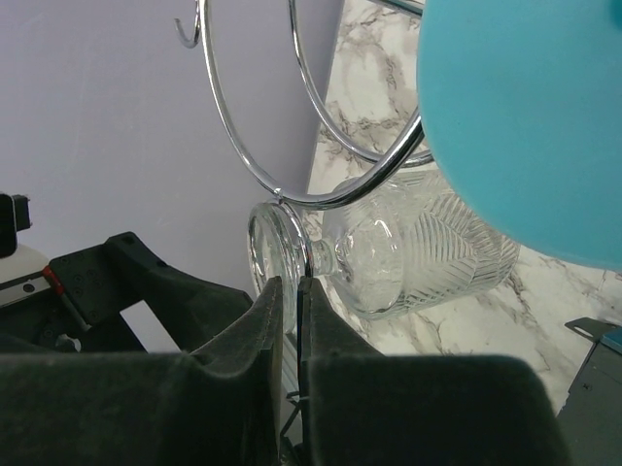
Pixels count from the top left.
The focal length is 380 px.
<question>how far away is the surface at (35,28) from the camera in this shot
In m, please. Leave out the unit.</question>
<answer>0.409</answer>
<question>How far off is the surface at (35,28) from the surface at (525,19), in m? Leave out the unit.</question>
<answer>0.519</answer>
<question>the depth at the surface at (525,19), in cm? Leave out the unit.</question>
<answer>6.3</answer>
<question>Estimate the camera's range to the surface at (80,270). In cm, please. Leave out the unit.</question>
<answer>25.1</answer>
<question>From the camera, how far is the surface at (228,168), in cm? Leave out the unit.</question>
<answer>58.0</answer>
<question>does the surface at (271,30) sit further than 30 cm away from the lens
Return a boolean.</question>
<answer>True</answer>
